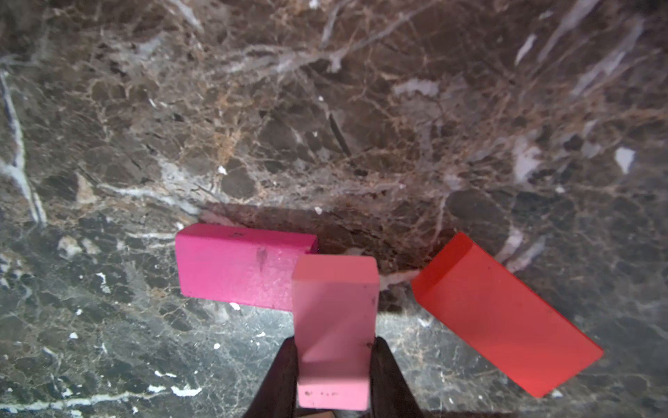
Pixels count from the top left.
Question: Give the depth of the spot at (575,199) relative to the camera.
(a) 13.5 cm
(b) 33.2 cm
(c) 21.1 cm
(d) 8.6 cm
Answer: (d) 8.6 cm

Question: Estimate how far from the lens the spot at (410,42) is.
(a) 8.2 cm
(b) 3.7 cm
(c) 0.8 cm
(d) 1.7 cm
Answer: (a) 8.2 cm

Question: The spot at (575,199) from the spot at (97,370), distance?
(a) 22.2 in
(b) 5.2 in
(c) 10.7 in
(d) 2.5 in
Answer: (c) 10.7 in

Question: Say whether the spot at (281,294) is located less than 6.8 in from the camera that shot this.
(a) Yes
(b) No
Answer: (a) Yes

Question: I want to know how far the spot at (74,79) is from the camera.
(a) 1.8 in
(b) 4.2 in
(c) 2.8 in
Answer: (b) 4.2 in

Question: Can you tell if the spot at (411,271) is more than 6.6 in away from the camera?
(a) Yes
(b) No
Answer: (b) No

